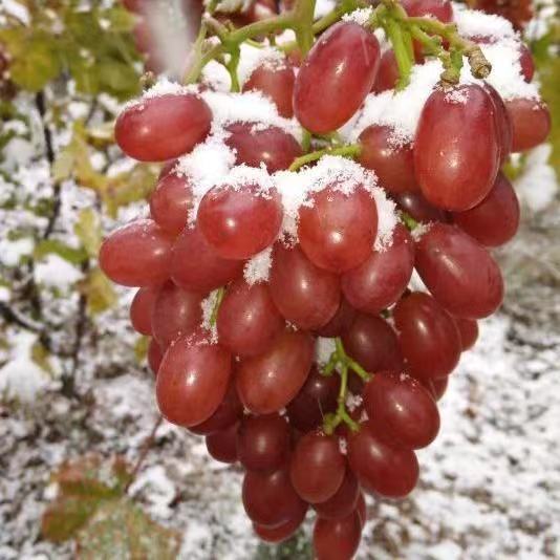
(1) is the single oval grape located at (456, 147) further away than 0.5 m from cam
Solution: No.
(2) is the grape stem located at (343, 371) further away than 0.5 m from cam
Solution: No.
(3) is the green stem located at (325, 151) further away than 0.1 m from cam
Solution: Yes.
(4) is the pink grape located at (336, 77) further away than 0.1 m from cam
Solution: Yes.
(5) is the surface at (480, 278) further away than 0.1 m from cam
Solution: Yes.
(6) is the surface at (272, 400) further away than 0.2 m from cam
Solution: Yes.
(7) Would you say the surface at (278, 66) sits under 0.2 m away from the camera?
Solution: No.
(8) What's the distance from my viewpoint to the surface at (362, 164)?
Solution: 0.238 m.
